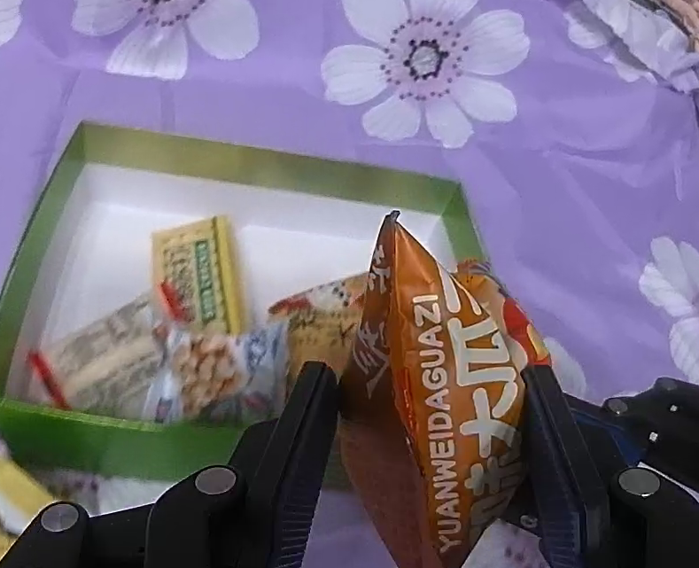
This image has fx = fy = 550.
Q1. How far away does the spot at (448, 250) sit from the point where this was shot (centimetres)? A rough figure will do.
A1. Approx. 38cm

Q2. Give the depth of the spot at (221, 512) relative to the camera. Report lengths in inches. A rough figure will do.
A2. Approx. 3in

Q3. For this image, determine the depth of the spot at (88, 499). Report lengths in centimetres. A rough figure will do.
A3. Approx. 24cm

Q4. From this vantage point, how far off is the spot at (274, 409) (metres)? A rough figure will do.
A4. Approx. 0.25m

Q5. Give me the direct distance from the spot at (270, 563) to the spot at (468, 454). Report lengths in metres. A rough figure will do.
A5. Approx. 0.05m

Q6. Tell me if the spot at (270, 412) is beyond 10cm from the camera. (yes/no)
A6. Yes

